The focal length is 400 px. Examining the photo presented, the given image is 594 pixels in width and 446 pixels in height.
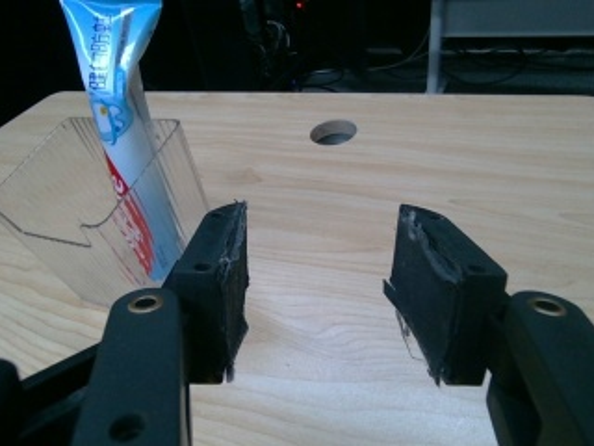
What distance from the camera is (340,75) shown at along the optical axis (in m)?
1.913

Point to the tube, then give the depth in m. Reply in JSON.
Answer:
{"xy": [114, 112], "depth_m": 0.222}

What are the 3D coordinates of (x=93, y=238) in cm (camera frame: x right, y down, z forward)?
(-11.2, 0.9, 22.0)

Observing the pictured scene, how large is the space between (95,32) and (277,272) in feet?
0.629

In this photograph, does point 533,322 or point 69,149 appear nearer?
point 533,322

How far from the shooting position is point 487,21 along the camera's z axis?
1.395m

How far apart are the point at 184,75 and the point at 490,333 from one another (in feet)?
5.383

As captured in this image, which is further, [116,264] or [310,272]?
[310,272]

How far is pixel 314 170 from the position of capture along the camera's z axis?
1.271ft

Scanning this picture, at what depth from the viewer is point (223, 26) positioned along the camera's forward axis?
1.449 meters

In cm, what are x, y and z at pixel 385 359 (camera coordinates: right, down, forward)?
(5.2, 8.1, 24.0)

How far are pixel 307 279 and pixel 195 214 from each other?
0.303ft

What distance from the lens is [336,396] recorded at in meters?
0.230

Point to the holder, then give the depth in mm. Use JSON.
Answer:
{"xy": [71, 223], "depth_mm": 307}

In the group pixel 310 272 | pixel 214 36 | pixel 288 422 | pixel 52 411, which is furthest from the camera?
pixel 214 36

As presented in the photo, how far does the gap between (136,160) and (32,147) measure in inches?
16.39

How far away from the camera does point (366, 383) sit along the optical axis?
0.760ft

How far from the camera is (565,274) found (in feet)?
0.849

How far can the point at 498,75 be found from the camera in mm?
1688
